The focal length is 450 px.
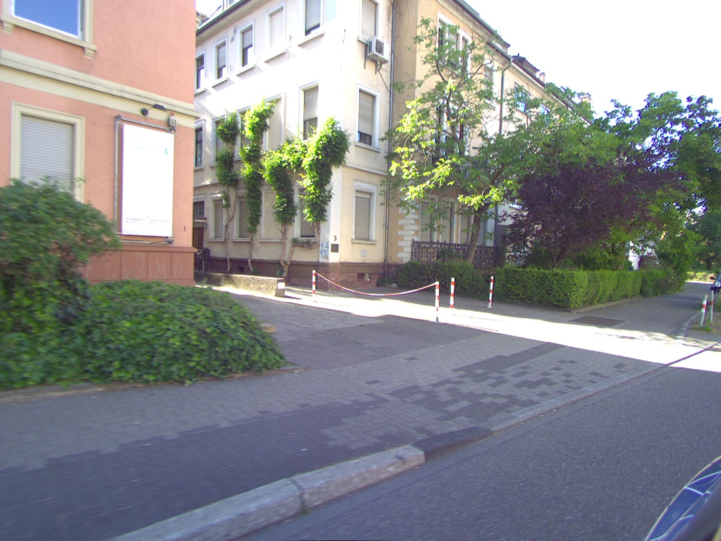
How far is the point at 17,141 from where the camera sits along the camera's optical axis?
9.11m

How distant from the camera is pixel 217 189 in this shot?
70.4 ft

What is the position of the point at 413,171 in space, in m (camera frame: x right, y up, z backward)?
(1.62, 2.93, -13.89)

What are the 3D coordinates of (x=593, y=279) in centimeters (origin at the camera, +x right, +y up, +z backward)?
(722, -27, -1428)

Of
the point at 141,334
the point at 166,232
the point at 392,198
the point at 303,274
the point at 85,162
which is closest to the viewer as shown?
the point at 141,334

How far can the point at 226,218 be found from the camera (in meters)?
21.0

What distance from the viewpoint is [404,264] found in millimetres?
17396

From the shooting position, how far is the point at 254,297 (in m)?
13.5

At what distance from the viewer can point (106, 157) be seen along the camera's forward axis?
10.4 metres

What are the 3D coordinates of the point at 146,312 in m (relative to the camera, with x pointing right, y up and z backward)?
(-2.52, -0.47, -5.17)

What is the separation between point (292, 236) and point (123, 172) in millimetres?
7760

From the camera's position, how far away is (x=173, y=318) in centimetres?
518

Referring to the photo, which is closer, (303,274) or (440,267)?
(440,267)

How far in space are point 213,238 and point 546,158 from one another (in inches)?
589

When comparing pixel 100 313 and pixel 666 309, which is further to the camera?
pixel 666 309

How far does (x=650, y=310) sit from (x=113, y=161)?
53.7 ft

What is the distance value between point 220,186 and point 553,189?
1467cm

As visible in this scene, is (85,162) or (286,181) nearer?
(85,162)

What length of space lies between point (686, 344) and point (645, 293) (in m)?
14.0

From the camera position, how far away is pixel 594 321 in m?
11.6

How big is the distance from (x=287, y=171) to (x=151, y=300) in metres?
12.8

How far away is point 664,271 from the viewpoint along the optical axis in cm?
2358

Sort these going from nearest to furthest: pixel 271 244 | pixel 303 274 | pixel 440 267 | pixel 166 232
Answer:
pixel 166 232
pixel 440 267
pixel 303 274
pixel 271 244
